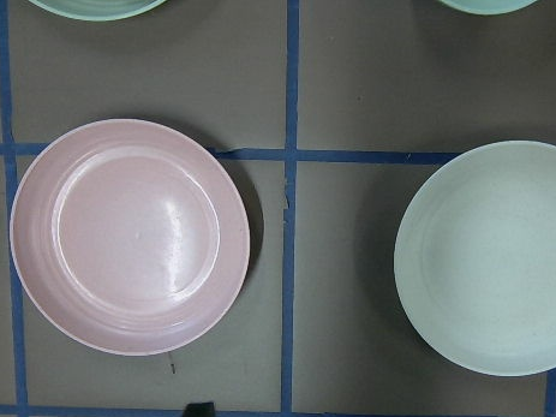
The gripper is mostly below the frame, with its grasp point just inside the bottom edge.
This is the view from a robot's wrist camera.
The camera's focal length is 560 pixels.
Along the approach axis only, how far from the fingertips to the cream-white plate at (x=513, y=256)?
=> Approx. 32.8 centimetres.
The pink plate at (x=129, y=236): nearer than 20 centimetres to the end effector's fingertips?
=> no
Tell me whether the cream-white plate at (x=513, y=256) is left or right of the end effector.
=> right
